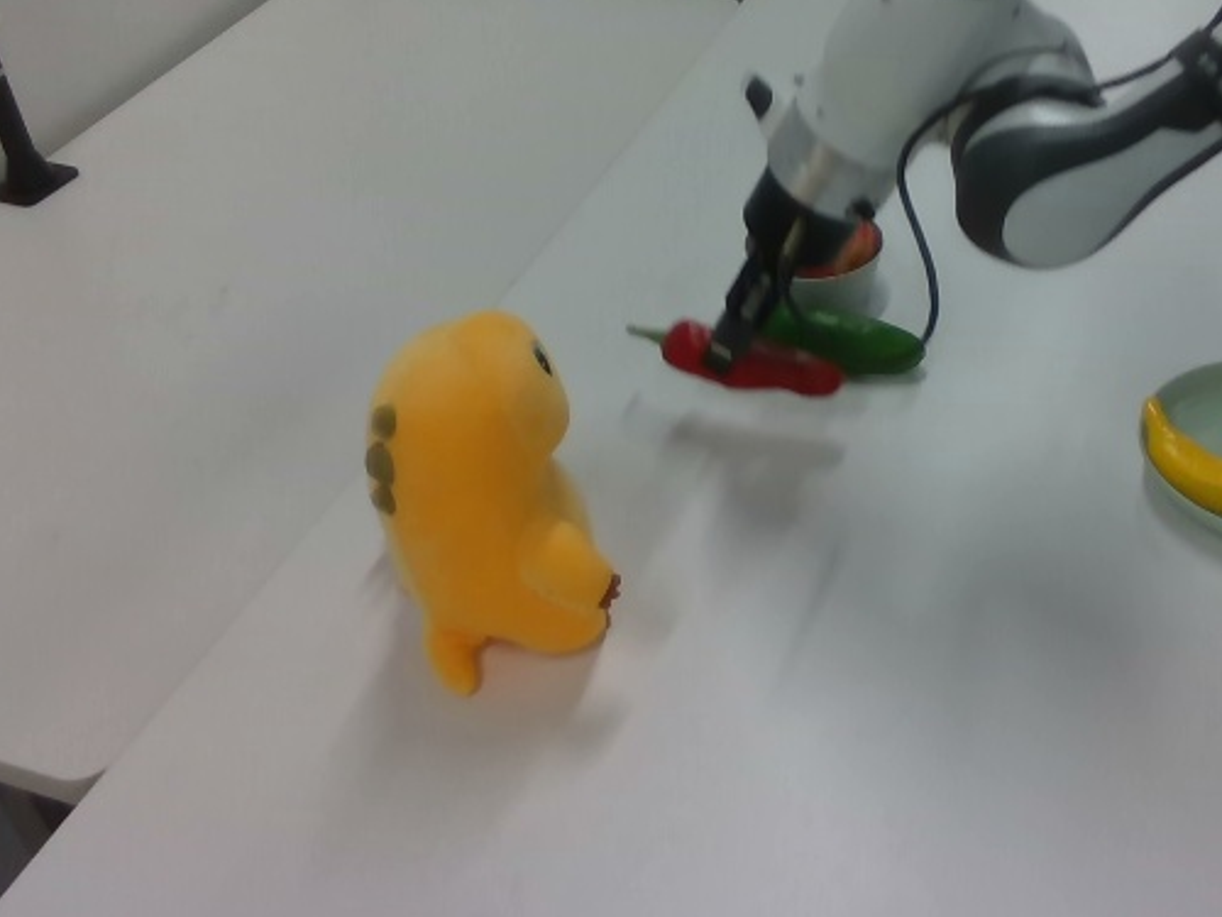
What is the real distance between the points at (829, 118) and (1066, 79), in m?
0.143
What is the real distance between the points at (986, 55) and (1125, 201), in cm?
12.4
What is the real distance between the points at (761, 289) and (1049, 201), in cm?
23.0
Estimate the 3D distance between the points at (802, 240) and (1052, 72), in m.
0.193
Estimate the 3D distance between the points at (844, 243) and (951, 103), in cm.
12.4
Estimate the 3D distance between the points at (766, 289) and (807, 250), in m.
0.043
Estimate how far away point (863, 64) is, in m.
0.880
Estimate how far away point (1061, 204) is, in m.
0.839
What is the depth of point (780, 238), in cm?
97.7
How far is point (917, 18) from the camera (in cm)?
85.4
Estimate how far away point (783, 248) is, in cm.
98.0
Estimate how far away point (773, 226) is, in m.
0.976
